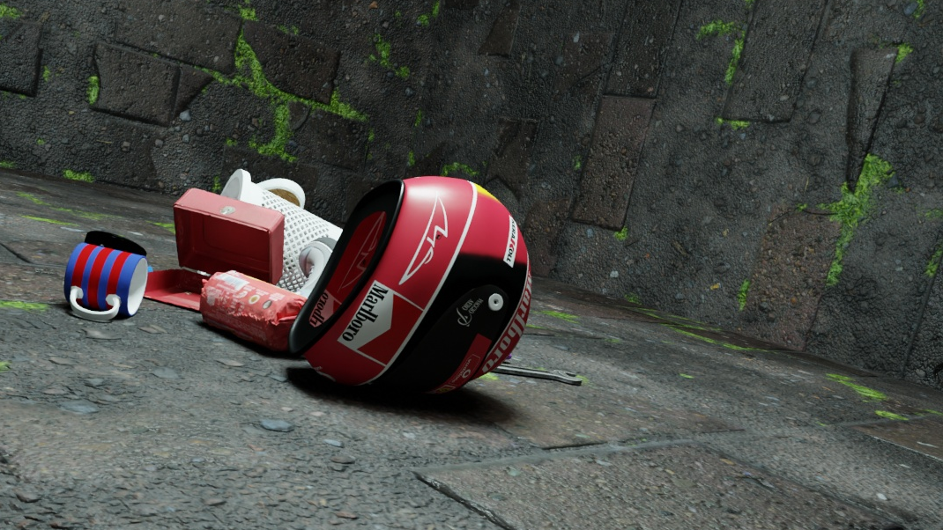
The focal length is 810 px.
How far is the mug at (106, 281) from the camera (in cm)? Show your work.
Endpoints: (63, 281), (147, 281)
True size ≈ 9.9 cm
Size in the image = 147 - 63 = 84 px
Distance = focal length * true size / size in the image = 810 * 9.9 / 84 = 95.5 cm
